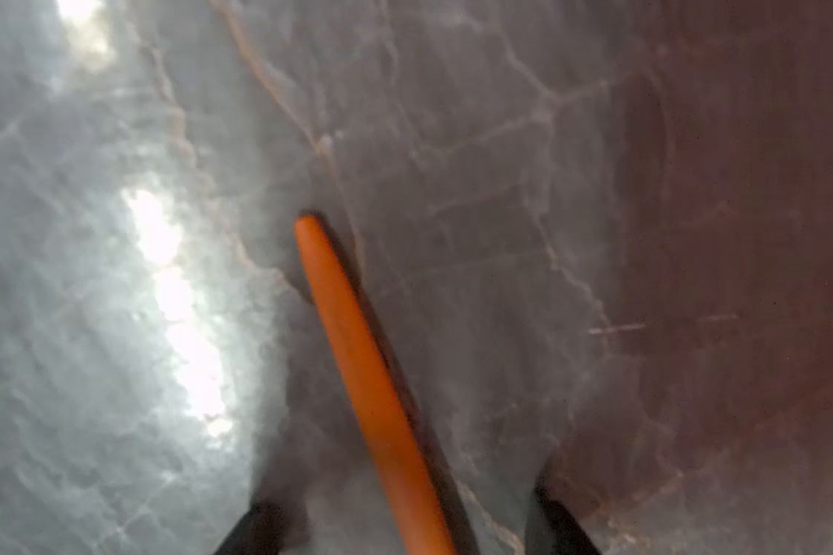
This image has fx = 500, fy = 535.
Query: What's the depth of the orange-handled spoon @ [377, 406] in this frame? Answer in a sentence.
Result: The orange-handled spoon @ [377, 406] lies at roughly 81 mm from the camera.
Query: For the orange-handled spoon @ [377, 406], give the up-or-down offset from the gripper's boresight in the wrist image. Answer in a sentence.
Result: The vertical component of the orange-handled spoon @ [377, 406]'s offset from the gripper axis, in the wrist image, is 30 mm up.
Query: How much lateral travel brings the tool tip in line with the orange-handled spoon @ [377, 406]? Answer in a sentence.
Result: The arm's lateral step to align the jaws with the orange-handled spoon @ [377, 406] is 4 mm to the left.
